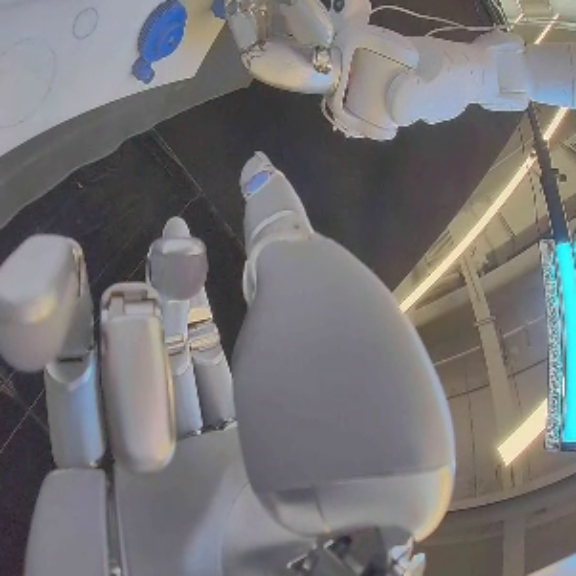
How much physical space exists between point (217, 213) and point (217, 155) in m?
0.165

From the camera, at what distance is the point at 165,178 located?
2.493 feet

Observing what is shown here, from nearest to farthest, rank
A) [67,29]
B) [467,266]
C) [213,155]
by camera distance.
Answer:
[67,29], [213,155], [467,266]

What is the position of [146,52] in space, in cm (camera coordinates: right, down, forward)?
(-13.7, -19.3, 19.1)

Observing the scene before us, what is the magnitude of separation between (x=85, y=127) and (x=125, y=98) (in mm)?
62

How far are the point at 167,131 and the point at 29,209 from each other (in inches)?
18.32

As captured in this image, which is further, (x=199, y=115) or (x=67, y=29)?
(x=199, y=115)

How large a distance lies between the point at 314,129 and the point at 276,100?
157 mm

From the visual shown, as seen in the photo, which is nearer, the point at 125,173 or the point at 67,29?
the point at 67,29

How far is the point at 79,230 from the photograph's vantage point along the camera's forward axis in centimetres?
53.9

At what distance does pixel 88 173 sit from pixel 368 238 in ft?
3.450

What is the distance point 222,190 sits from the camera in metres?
0.849

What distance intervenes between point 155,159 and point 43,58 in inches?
28.21

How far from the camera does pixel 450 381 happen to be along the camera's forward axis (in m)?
2.392

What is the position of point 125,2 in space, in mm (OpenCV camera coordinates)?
(-125, -188, 130)

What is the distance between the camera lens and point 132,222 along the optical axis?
669 mm

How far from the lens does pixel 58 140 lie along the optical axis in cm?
17.7

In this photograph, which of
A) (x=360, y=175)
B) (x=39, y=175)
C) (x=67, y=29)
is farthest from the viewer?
(x=360, y=175)

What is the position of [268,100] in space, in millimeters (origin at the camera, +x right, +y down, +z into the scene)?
(-50, -488, 751)

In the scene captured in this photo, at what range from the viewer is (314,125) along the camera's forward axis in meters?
0.824

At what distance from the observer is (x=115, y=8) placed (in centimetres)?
12.6

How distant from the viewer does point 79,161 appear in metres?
0.237

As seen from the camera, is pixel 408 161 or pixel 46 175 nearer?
pixel 46 175
